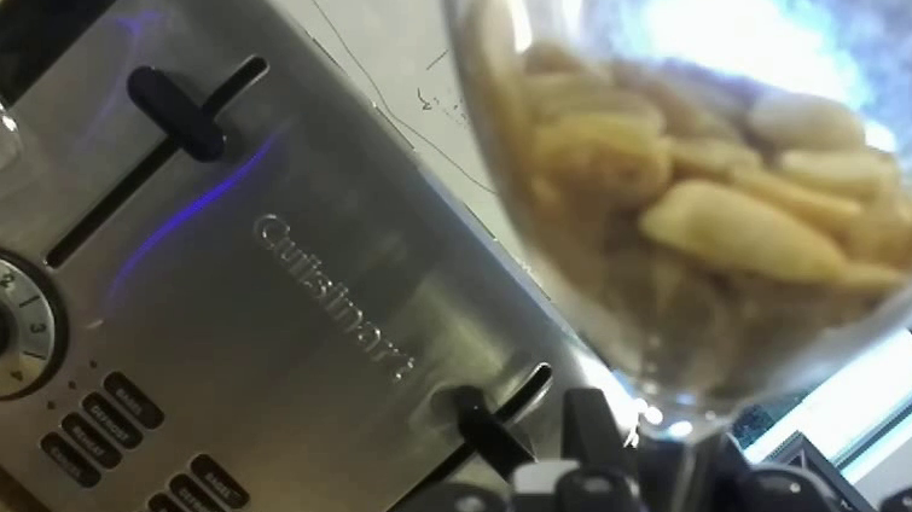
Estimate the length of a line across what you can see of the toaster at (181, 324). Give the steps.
Real span: about 17.6 cm
Edges: (20, 484), (385, 124)
Apparent span = sqrt((385 - 20)^2 + (484 - 124)^2) = 513 px
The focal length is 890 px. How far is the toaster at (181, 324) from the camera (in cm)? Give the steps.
Distance = focal length * real span / apparent span = 890 * 17.6 / 513 = 30.5 cm
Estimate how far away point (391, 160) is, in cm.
30.0
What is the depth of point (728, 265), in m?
0.114
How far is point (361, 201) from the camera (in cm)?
29.4
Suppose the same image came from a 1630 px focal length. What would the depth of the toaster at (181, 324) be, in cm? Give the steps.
Distance = focal length * real span / apparent span = 1630 * 17.6 / 513 = 55.9 cm
